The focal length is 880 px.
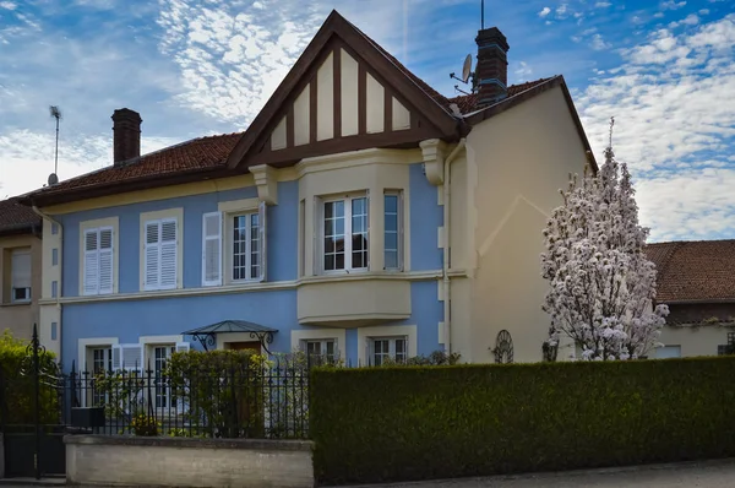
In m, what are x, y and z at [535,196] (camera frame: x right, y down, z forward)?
(3.71, -1.04, 19.31)

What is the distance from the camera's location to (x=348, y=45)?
56.3 ft

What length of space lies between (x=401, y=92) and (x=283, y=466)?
7.41 m

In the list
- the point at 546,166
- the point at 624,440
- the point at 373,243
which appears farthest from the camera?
the point at 546,166

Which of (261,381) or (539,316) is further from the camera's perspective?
(539,316)

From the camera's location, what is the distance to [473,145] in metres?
16.8

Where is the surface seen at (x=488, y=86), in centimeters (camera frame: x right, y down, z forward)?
(251, -327, 1823)

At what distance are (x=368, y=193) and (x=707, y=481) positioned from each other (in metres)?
8.27

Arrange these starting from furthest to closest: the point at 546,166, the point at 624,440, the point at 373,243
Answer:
the point at 546,166 > the point at 373,243 > the point at 624,440

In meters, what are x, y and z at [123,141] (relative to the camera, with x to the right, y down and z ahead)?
(-6.65, -2.78, 23.86)

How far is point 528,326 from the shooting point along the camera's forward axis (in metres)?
18.4

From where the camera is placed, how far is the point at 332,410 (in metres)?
12.5

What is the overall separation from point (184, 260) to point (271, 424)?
24.1 feet

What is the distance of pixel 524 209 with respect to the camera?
61.8 ft

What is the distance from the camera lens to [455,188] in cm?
1662

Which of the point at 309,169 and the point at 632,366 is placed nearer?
the point at 632,366

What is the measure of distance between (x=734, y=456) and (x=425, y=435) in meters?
4.39

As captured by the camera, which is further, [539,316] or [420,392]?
[539,316]

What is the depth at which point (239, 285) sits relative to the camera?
18.8m

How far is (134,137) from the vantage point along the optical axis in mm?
24016

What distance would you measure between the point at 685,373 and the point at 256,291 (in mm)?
9200

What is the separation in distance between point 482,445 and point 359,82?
311 inches

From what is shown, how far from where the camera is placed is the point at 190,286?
19.6m
